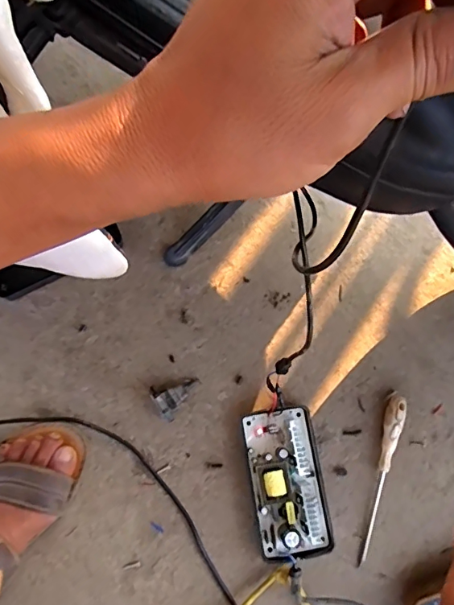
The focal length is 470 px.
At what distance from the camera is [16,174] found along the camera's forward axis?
155 mm

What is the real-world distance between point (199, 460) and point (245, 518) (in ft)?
0.289

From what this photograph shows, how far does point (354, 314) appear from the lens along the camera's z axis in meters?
0.639

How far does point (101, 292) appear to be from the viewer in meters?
0.621

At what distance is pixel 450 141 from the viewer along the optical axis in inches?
14.19

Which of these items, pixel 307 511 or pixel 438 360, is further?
pixel 438 360

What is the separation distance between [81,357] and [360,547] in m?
0.417

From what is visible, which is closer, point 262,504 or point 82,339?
point 262,504

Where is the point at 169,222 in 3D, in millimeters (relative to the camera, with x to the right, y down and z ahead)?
(-80, -111, 647)

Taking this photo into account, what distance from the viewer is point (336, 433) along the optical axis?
0.600m

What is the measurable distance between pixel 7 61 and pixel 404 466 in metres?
0.595

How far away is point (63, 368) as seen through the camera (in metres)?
0.593

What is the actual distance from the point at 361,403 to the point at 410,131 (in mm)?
364

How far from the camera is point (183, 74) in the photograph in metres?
0.143

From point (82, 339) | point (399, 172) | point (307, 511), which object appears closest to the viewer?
point (399, 172)

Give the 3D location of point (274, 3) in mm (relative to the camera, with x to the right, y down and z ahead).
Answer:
(13, -81, 127)

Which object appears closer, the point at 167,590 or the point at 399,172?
the point at 399,172

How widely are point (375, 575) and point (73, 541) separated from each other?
364 millimetres

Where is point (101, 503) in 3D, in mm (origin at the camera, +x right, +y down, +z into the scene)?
(-151, 242, 561)

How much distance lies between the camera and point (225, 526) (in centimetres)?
56.4

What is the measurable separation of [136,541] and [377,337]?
15.71 inches

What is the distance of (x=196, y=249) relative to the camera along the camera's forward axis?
0.638 metres

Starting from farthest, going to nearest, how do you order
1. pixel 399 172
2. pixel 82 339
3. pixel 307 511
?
pixel 82 339 > pixel 307 511 > pixel 399 172
